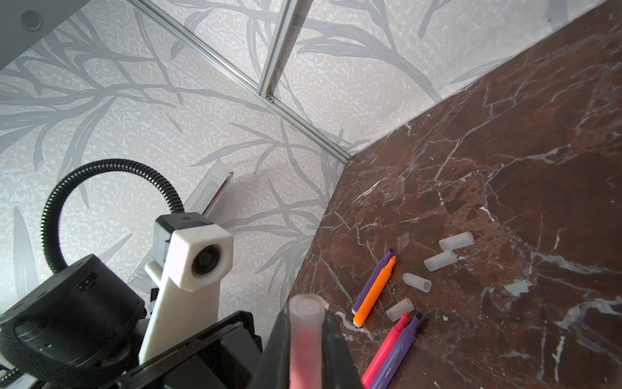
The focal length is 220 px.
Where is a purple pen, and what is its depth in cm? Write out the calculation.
Pixel: (383, 262)
Opposite edges: (352, 312), (392, 248)
Size in pixels = sqrt((392 - 352)^2 + (312 - 248)^2) = 75 px
True size: about 12.2 cm
Depth = focal length * true size / size in pixels = 220 * 12.2 / 75 = 35.8 cm
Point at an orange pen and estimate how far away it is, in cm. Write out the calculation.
Pixel: (363, 311)
Opposite edges: (355, 325), (395, 256)
Size in pixels = sqrt((395 - 355)^2 + (325 - 256)^2) = 80 px
True size: about 12.3 cm
Depth = focal length * true size / size in pixels = 220 * 12.3 / 80 = 33.8 cm
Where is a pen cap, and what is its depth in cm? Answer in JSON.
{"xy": [463, 239], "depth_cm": 27.3}
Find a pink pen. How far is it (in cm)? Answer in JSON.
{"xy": [394, 334], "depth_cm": 28.5}
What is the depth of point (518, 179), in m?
0.263
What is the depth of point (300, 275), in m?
0.669
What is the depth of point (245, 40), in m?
0.657
